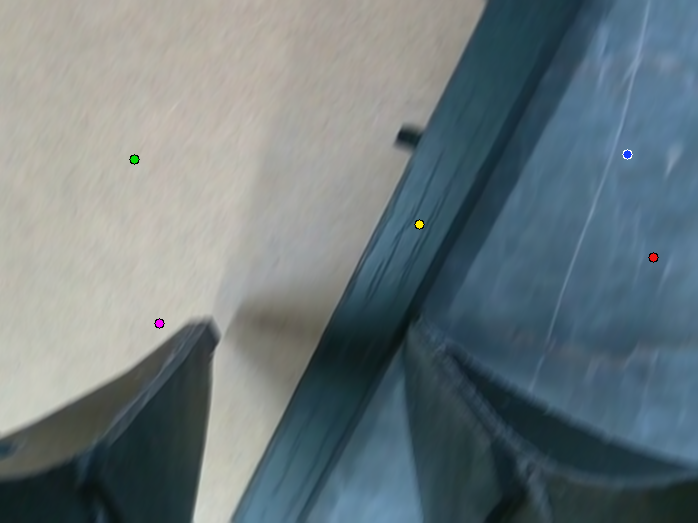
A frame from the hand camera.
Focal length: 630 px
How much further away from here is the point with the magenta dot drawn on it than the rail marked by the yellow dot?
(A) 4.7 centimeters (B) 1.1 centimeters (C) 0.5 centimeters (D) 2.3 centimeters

(D) 2.3 centimeters

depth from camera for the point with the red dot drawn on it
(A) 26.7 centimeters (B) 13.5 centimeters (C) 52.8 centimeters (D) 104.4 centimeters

(B) 13.5 centimeters

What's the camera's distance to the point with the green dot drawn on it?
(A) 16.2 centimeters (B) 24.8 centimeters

(A) 16.2 centimeters

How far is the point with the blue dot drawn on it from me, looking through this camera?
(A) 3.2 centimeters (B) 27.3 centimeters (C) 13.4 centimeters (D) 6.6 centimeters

(C) 13.4 centimeters

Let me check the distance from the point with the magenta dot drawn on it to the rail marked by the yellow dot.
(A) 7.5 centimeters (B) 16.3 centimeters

(A) 7.5 centimeters

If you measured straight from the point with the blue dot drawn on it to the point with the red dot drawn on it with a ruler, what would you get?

2.2 centimeters

